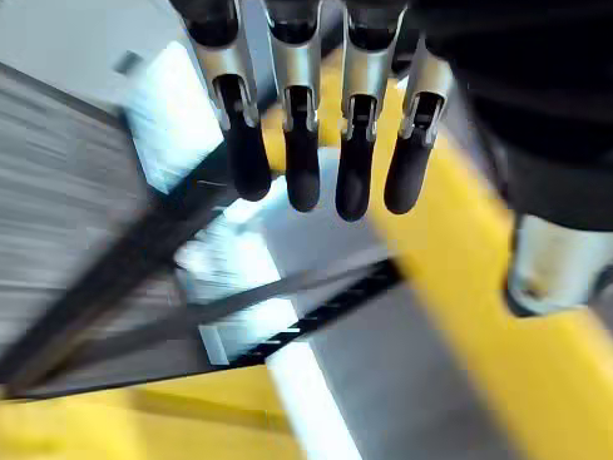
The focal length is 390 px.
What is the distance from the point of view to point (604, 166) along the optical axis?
0.062 m

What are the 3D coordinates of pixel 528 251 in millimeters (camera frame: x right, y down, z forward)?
(68, 7, 120)

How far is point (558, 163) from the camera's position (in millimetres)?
68

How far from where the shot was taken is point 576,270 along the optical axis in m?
0.115

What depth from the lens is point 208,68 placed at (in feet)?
0.331

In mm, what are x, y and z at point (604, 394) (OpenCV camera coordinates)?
(205, 113, 259)

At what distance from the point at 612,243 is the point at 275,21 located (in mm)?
99

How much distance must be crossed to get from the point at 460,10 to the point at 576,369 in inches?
11.93

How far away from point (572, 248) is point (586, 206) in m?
0.038

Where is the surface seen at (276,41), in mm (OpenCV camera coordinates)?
(-7, -45, 97)

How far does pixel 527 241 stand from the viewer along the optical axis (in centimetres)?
11.6

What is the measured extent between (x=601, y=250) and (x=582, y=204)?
0.039 m

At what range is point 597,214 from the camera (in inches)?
2.99

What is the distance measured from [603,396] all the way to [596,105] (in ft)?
0.965

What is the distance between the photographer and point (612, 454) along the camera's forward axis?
0.843ft

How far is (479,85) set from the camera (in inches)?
2.46

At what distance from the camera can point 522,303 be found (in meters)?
0.156
